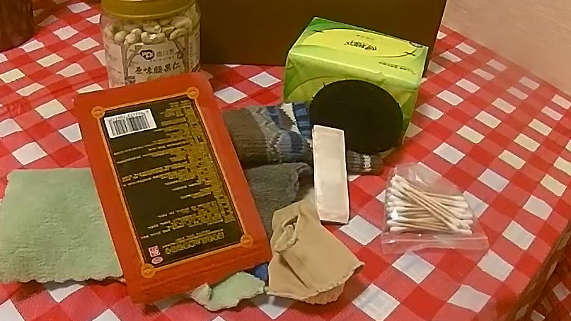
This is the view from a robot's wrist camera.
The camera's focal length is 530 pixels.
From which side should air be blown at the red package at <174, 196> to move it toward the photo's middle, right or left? Left.
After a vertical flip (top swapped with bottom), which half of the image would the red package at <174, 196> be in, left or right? Left.
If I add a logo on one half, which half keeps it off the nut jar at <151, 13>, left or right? Right.
